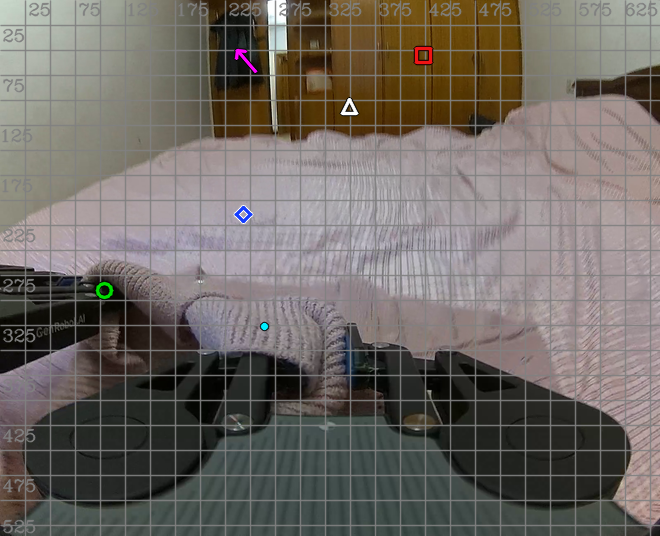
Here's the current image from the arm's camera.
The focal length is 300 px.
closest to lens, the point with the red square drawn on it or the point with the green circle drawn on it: the point with the green circle drawn on it
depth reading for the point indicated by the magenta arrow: 2.21 meters
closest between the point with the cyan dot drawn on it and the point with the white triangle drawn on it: the point with the cyan dot drawn on it
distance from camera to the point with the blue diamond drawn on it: 0.45 meters
